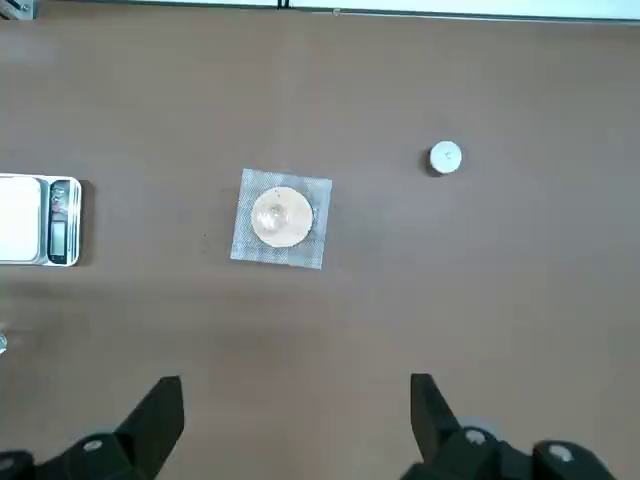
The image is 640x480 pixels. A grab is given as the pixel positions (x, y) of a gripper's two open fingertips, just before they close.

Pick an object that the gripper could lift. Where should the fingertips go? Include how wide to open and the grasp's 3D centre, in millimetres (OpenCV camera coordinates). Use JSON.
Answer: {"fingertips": [[430, 142], [452, 177]], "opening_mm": 71, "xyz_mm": [204, -139, 657]}

